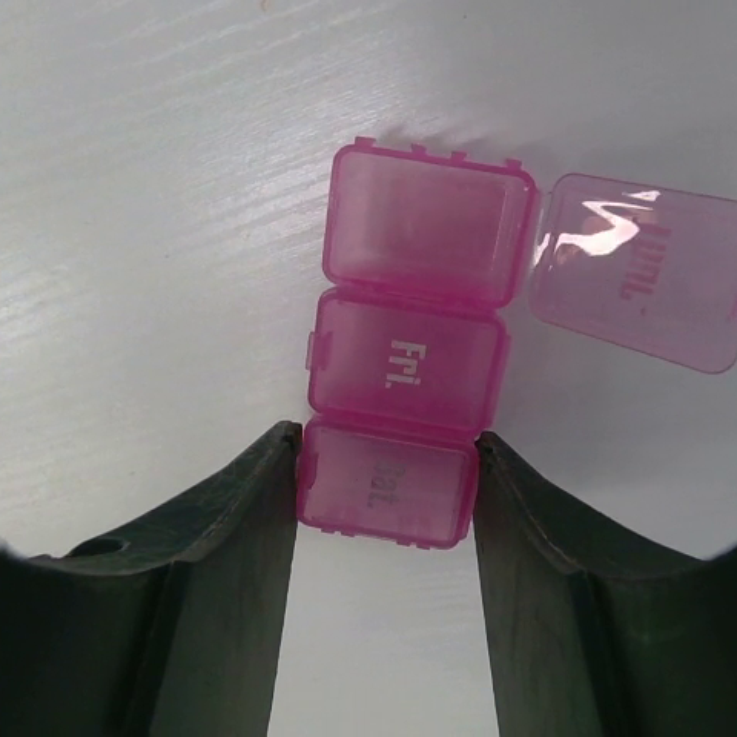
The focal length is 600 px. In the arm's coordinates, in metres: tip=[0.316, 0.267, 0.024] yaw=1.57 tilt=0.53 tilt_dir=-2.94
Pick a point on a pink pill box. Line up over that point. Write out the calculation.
Pink pill box: pixel (659, 272)
Spot straight below the gripper: (385, 440)
Offset right in the image: about 0.055 m
Offset up in the image: about 0.046 m
Image right, in the arm's axes = (cos(yaw), sin(yaw)) = (cos(1.57), sin(1.57)) = (0.001, 1.000)
Image up, in the arm's axes = (-sin(yaw), cos(yaw)) = (-1.000, 0.001)
Move = offset right * image right + offset up * image up = 0.055 * (0.001, 1.000) + 0.046 * (-1.000, 0.001) = (-0.046, 0.055) m
Goal = tip + move = (0.316, 0.267) + (-0.046, 0.055) = (0.270, 0.322) m
Length of the move = sqrt((-0.046)^2 + 0.055^2) = 0.072 m
Lined up before moving (within 0.02 m)? 0.072 >= 0.02, so no
